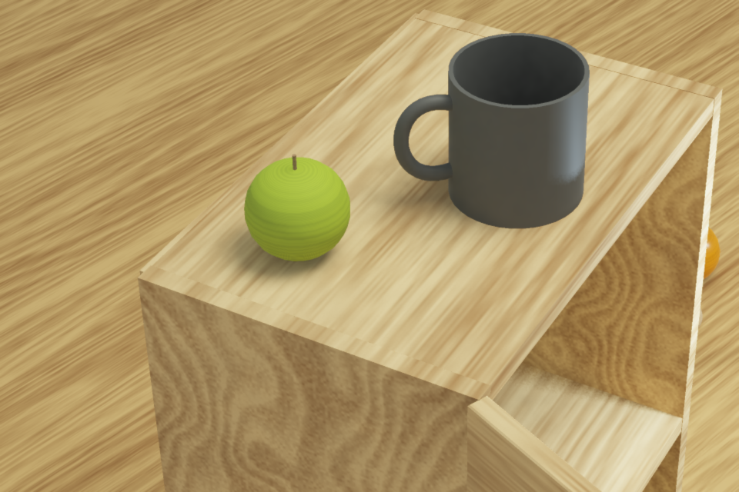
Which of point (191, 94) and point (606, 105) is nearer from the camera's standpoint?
point (606, 105)

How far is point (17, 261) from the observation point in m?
2.18

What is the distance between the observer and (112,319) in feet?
6.88

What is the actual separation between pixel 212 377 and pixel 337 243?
115mm

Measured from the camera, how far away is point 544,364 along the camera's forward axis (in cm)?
153.4

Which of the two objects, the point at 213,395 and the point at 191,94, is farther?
the point at 191,94

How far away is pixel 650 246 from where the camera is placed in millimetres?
1409

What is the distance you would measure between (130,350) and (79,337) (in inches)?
2.49

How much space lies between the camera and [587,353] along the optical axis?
4.927 ft

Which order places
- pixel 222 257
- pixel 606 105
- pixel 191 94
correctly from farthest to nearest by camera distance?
pixel 191 94, pixel 606 105, pixel 222 257

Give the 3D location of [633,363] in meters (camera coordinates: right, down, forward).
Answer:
(0.206, 0.092, 1.483)

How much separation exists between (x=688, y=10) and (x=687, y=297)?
4.087ft

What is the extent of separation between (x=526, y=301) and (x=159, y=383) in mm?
246

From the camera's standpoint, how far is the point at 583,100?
116.4 cm

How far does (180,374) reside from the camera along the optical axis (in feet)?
3.93

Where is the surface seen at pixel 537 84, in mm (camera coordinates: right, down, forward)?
(109, -104, 1226)

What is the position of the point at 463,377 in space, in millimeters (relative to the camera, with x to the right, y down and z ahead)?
(53, 75, 1084)

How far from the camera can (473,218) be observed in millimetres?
1204

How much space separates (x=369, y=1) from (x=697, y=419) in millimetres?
927

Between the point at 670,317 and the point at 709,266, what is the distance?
26.23 inches

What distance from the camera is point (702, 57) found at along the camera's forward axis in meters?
2.50

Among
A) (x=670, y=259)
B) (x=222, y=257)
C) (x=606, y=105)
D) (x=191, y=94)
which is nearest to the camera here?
(x=222, y=257)
